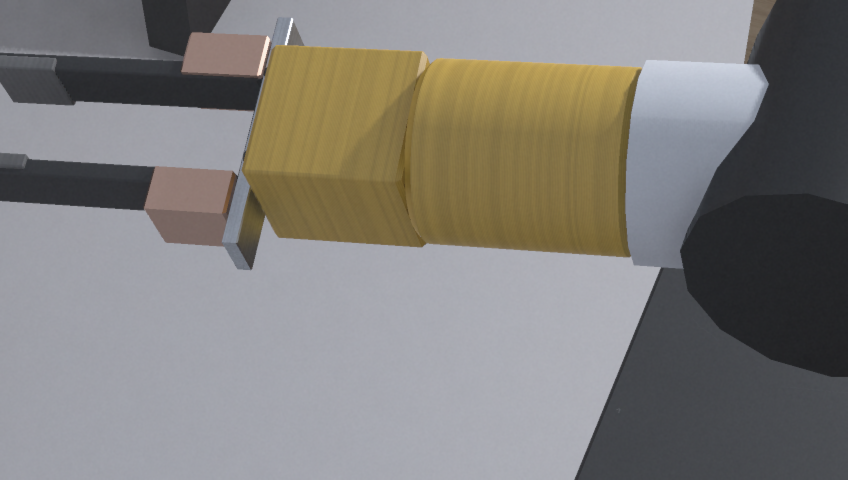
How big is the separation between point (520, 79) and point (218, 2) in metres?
1.750

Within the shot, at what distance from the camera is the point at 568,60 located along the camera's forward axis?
2406 mm

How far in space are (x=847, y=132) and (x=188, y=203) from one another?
22.6 centimetres

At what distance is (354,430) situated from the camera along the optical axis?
83.17 inches

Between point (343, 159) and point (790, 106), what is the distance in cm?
15.0

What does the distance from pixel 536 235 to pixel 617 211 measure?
3.1cm

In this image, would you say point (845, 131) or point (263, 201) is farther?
point (263, 201)

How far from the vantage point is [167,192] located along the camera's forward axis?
73.9 centimetres

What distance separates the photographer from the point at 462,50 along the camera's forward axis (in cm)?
241.7

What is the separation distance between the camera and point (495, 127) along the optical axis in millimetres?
703

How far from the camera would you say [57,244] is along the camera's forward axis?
2.258m

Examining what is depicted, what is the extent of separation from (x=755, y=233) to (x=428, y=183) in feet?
0.368

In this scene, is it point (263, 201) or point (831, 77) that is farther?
point (263, 201)

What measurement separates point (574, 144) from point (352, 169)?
7.6cm

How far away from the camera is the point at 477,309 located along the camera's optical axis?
7.216ft

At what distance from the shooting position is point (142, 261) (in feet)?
7.357

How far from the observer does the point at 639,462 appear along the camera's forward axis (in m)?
1.039

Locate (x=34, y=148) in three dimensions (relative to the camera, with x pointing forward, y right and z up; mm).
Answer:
(2338, -426, 100)

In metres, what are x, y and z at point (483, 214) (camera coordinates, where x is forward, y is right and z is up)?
(0.710, 0.020, 0.008)

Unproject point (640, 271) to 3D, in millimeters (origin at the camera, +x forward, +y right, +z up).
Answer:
(2226, 225, -33)
